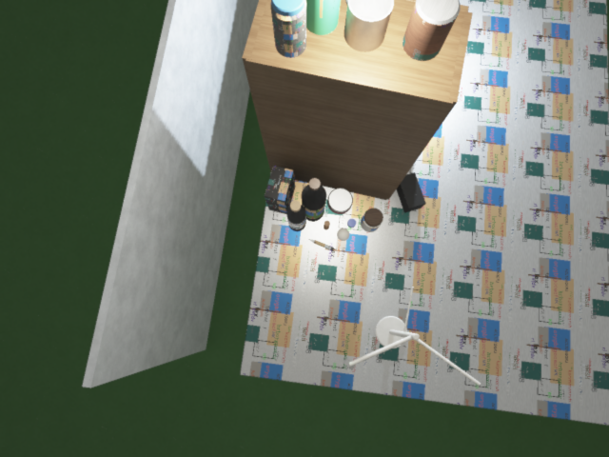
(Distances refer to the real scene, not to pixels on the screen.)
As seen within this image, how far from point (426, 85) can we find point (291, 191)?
65.7cm

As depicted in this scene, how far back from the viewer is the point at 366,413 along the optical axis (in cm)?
192.8

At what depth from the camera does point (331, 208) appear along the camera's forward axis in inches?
55.00

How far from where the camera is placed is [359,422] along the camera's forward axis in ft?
6.301

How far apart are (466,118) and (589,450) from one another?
1.616 m

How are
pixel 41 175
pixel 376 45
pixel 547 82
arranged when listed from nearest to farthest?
pixel 376 45, pixel 547 82, pixel 41 175

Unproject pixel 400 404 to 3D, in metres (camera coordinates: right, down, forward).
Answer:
(0.443, 0.812, 1.935)

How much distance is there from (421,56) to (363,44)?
4.29 inches

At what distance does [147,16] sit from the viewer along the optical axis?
93.05 inches

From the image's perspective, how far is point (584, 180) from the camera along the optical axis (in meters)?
1.442

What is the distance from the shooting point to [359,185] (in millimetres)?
1346

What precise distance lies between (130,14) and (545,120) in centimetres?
220.0

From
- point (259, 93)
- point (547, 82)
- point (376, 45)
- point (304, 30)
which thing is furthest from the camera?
point (547, 82)

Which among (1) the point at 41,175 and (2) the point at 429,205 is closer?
(2) the point at 429,205

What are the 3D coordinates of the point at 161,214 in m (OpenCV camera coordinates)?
(-0.418, -0.040, 1.221)

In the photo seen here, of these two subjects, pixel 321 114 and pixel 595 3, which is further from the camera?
pixel 595 3

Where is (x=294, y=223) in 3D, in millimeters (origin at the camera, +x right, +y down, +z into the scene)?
(-31, -16, 1287)

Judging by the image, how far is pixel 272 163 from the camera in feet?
4.378

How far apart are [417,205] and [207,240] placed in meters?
0.893

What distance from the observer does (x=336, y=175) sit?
130.9 centimetres

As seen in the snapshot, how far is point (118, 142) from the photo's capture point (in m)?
2.209

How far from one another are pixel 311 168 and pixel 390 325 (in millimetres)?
555

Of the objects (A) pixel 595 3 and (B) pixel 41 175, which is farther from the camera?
(B) pixel 41 175
